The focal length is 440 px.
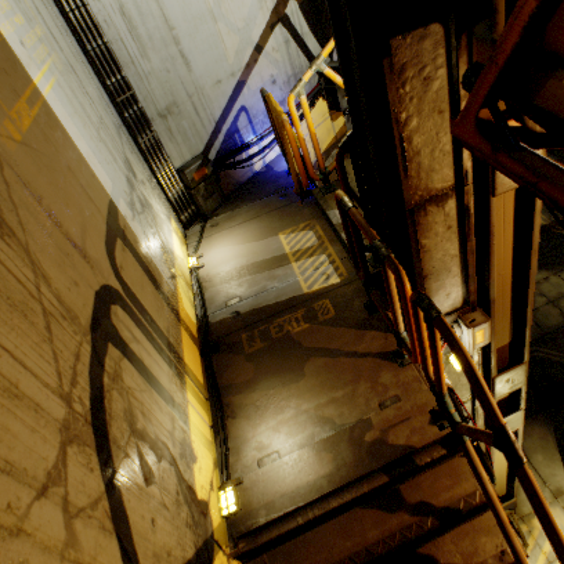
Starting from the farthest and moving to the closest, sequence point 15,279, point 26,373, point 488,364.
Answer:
point 488,364, point 15,279, point 26,373

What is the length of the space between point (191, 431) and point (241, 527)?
0.78 meters

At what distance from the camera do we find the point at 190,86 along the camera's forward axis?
20.1 ft

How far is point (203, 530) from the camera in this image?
3.18 metres

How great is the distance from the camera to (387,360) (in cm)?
407

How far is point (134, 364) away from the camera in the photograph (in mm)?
3138

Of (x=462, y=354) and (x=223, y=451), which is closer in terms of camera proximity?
(x=462, y=354)

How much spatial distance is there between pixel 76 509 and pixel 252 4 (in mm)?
6753

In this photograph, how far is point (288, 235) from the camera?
5899mm

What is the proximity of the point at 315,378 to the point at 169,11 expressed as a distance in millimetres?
4905

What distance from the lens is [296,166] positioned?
19.4 feet

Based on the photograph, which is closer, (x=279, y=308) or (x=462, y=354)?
(x=462, y=354)

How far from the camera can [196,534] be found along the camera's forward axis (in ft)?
10.0

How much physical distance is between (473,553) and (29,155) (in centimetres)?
404

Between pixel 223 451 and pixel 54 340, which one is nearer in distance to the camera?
pixel 54 340

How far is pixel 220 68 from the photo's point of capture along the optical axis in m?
6.38

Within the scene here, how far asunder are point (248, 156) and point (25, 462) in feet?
19.7

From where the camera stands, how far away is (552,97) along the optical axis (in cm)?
168

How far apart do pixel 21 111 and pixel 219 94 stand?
4.00 m

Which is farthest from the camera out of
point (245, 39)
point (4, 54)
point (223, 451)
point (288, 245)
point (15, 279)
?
point (245, 39)

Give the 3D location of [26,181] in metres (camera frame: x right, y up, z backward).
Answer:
(-1.42, 0.58, -2.67)

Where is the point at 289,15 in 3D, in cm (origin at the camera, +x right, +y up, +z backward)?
(14, 440, -698)

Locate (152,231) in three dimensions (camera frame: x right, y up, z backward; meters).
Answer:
(-1.36, 0.57, -4.96)
